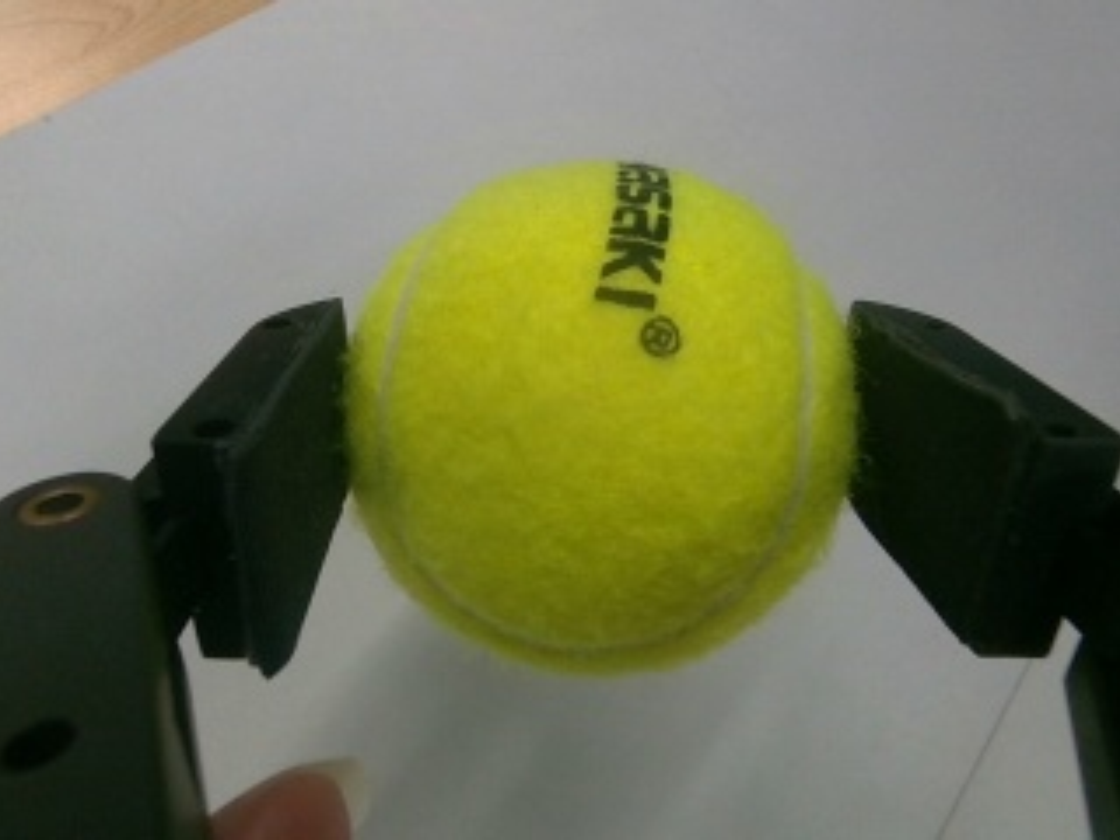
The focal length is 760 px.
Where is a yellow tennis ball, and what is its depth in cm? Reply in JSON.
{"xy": [600, 393], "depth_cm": 8.6}
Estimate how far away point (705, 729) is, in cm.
16.4
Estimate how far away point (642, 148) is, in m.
0.24
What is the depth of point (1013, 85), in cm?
28.7
